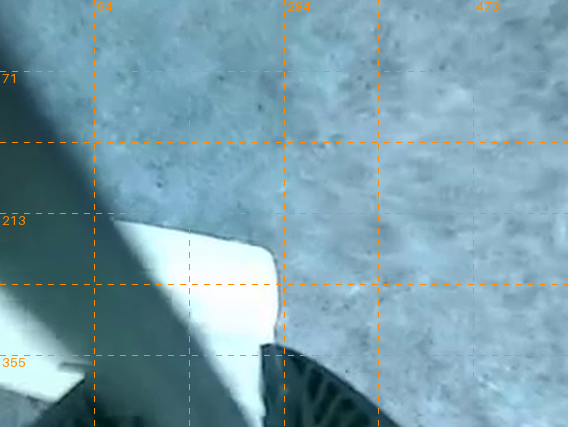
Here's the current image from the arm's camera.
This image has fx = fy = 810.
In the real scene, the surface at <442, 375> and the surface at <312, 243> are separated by 3.5 cm, point to point.
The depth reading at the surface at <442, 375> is 15.0 cm.
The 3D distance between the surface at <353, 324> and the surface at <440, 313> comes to 1.6 cm.
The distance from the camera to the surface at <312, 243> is 14.3 cm.
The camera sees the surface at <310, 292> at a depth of 14.5 cm.
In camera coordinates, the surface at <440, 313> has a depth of 14.7 cm.
